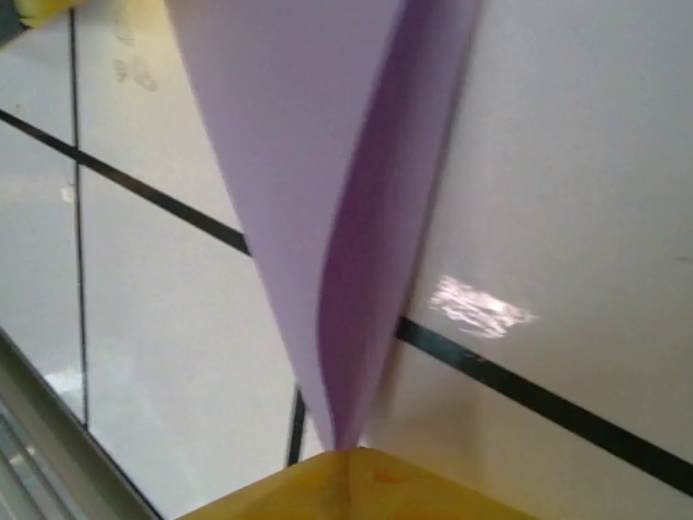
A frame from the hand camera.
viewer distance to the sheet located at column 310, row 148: 9.3 cm.
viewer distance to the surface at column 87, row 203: 15.8 cm.
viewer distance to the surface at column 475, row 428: 8.2 cm.
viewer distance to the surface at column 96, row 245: 16.0 cm.
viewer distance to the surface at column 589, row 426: 7.0 cm.
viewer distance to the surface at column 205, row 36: 10.8 cm.
